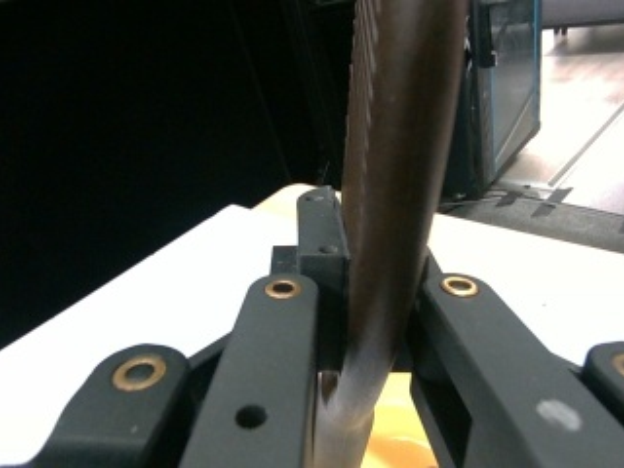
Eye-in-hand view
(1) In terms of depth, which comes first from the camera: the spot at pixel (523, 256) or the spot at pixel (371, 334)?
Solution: The spot at pixel (371, 334)
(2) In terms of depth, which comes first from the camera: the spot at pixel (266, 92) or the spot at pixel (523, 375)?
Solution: The spot at pixel (523, 375)
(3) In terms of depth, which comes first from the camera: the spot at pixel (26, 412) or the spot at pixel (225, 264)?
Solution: The spot at pixel (26, 412)
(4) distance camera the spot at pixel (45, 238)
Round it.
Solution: About 106 centimetres
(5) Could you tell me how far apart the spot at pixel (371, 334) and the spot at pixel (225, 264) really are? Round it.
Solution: About 39 centimetres
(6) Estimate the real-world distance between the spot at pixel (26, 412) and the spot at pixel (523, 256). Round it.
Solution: About 44 centimetres
